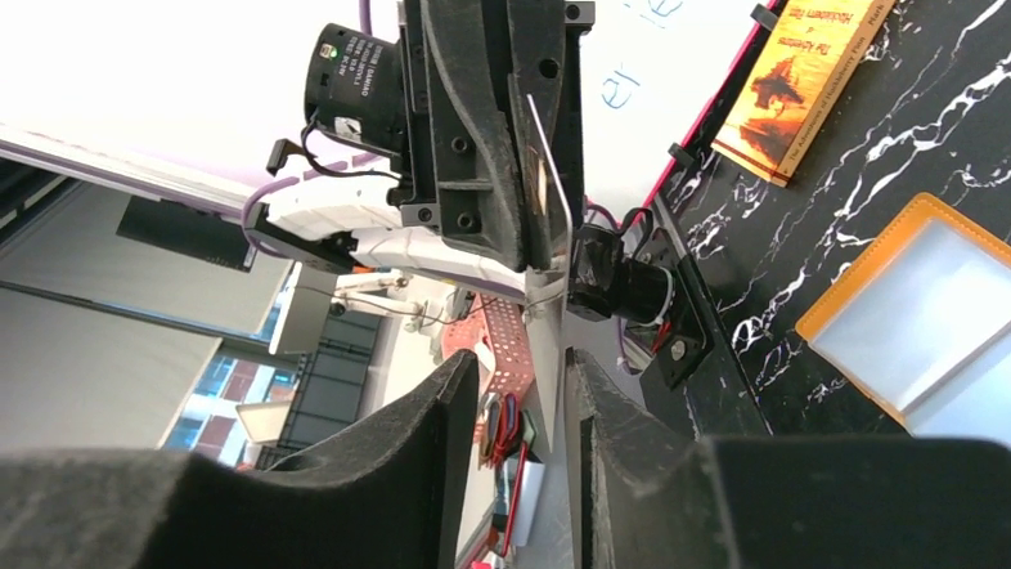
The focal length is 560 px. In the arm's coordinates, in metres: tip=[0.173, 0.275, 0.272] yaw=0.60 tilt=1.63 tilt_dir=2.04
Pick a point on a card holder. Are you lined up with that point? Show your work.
Card holder: pixel (948, 326)
Going straight down, the gripper lands: right of the image
Gap right in the image ~ 0.010 m, after correcting for the viewing angle (in raw pixels, the point is left of the landing spot)
Gap up in the image ~ 0.098 m
Image right, in the arm's axes = (cos(yaw), sin(yaw)) = (cos(0.60), sin(0.60)) = (0.825, 0.565)
Image up, in the arm's axes = (-sin(yaw), cos(yaw)) = (-0.565, 0.825)
Move = gap right * image right + gap up * image up = 0.010 * (0.825, 0.565) + 0.098 * (-0.565, 0.825) = (-0.047, 0.087) m
New position = tip + move = (0.173, 0.275) + (-0.047, 0.087) = (0.126, 0.362) m
Distance to move = sqrt((-0.047)**2 + 0.087**2) = 0.099 m
Lined up (within 0.02 m)? 0.099 >= 0.02, so no
